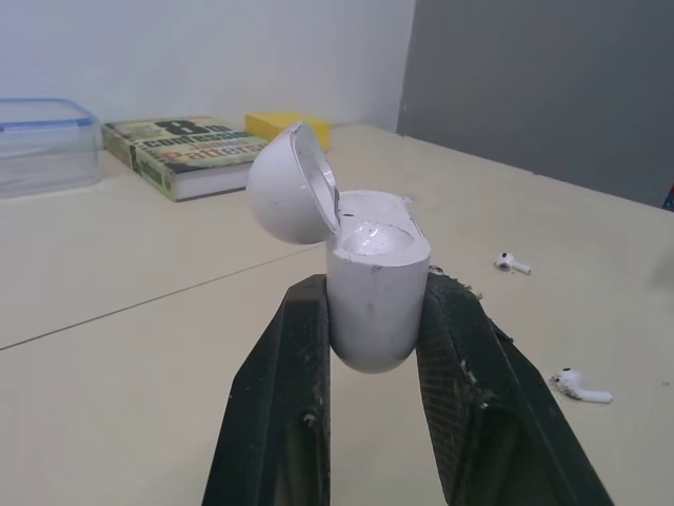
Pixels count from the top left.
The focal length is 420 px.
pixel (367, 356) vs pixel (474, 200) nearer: pixel (367, 356)
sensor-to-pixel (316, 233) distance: 0.079 meters
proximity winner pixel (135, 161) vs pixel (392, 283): pixel (392, 283)
